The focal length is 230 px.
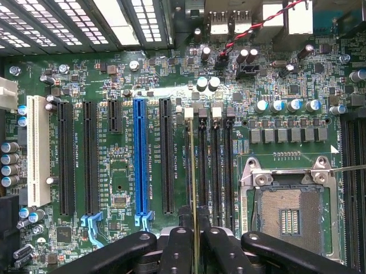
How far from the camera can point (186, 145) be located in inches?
7.14

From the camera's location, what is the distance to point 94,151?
0.182 m

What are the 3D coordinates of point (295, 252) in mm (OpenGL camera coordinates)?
(43, -43, -85)

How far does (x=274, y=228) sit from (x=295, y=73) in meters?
0.126

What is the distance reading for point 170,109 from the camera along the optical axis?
0.581 feet

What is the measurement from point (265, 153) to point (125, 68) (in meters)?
0.133

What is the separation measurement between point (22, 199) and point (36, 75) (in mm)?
102

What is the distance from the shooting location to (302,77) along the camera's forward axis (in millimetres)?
182

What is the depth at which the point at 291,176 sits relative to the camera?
178 mm

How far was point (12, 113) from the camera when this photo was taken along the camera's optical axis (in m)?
0.187

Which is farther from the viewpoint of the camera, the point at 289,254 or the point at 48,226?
the point at 48,226

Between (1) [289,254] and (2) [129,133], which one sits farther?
(2) [129,133]

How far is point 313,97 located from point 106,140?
6.78 inches

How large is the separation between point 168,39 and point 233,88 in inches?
2.50

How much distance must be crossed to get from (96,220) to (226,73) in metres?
0.157

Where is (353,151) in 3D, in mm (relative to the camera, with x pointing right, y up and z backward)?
(137, -9, -178)

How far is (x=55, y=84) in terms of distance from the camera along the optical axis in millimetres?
186

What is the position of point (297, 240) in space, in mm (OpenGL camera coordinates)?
(91, -80, -176)

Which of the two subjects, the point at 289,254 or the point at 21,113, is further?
the point at 21,113

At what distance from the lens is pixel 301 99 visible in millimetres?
181

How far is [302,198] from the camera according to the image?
0.177 m
